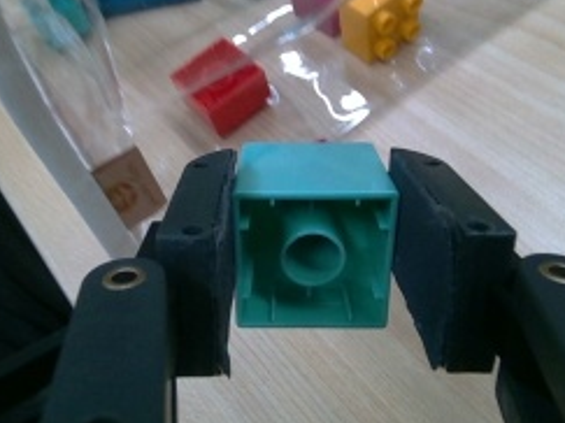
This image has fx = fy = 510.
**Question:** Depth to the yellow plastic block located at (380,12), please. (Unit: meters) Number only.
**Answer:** 0.214

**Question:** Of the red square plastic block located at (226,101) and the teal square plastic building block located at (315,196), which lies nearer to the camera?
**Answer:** teal square plastic building block

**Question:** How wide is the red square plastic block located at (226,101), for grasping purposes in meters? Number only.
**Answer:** 0.032

